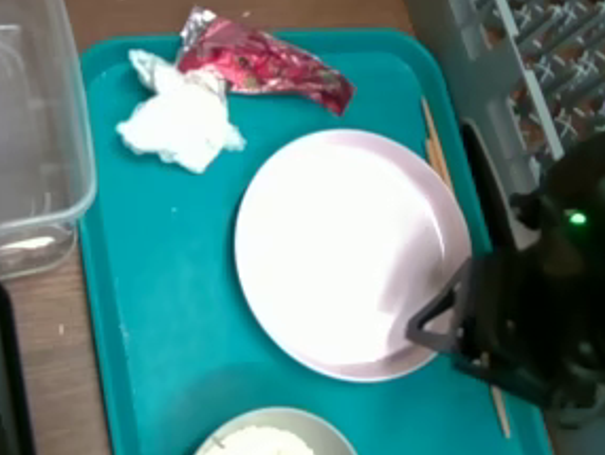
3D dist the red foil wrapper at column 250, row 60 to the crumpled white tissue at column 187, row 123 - 0.074 m.
